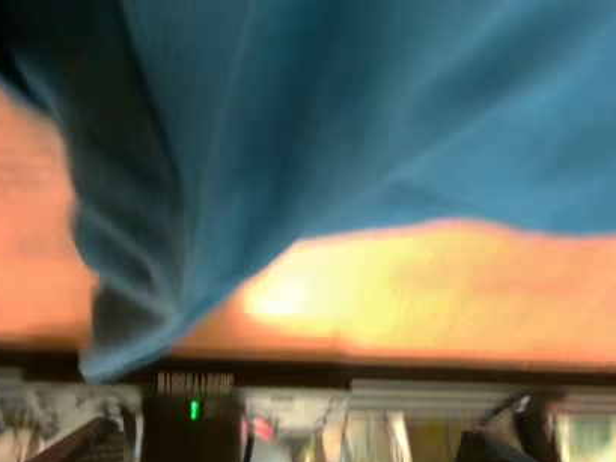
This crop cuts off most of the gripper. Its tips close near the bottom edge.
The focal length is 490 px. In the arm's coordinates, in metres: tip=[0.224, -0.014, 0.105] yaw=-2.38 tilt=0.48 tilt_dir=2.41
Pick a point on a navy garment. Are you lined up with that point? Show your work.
Navy garment: pixel (273, 121)
Spot straight below the gripper: (279, 114)
Offset right in the image ≈ -0.001 m
Offset up in the image ≈ -0.003 m
Image right, in the arm's axes = (cos(yaw), sin(yaw)) = (cos(-2.38), sin(-2.38)) = (-0.724, -0.690)
Image up, in the arm's axes = (-sin(yaw), cos(yaw)) = (0.690, -0.724)
Move = offset right × image right + offset up × image up = -0.001 × (-0.724, -0.690) + (-0.003) × (0.690, -0.724) = (-0.001, 0.003) m
New position = tip + move = (0.224, -0.014) + (-0.001, 0.003) = (0.223, -0.011) m
Distance to move = √((-0.001)² + 0.003²) = 0.003 m
Lined up (within 0.02 m)? 0.003 < 0.02, so yes
